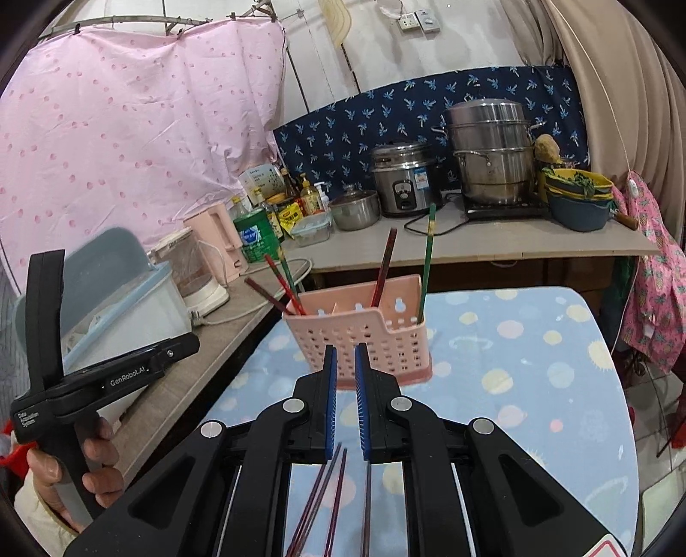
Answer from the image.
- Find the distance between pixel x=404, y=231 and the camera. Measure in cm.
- 80.1 centimeters
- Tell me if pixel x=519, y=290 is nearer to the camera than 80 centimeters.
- yep
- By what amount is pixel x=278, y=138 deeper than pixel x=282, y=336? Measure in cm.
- 60.2 centimeters
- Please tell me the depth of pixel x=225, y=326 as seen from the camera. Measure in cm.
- 55.2 centimeters
